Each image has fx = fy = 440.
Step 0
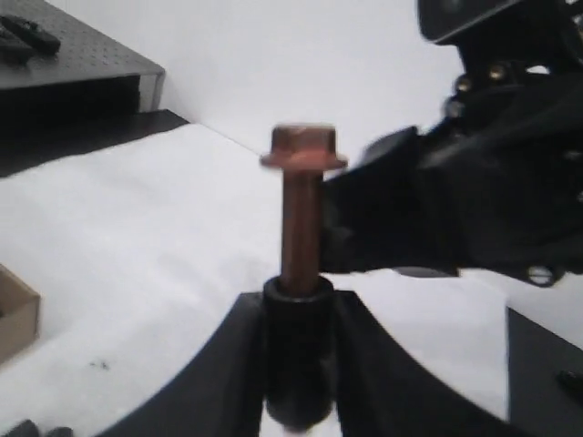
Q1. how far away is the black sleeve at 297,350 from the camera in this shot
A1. 10.4 cm

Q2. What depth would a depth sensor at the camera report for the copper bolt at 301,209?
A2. 10.4 cm

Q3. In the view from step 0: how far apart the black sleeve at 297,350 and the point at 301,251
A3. 2.3 cm

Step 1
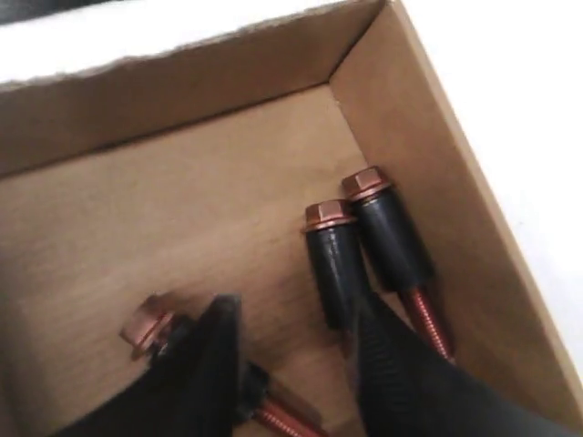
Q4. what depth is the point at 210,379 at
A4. 8.0 cm

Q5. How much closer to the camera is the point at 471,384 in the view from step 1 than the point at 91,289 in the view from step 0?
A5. 38.0 cm

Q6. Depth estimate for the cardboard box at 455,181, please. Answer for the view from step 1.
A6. 13.9 cm

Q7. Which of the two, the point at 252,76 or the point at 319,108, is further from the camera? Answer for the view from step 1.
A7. the point at 319,108

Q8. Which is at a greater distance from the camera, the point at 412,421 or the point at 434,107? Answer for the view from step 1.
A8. the point at 434,107

